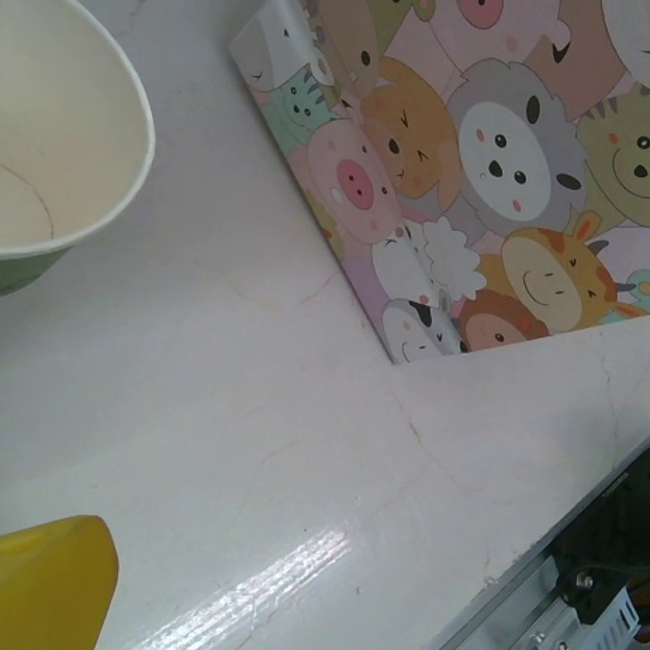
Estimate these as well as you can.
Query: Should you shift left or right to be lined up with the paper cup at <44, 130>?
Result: Left.
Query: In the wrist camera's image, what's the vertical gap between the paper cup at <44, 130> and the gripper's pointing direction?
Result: 5.3 centimetres up.
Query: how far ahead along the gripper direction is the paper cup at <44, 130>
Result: 14.9 centimetres.
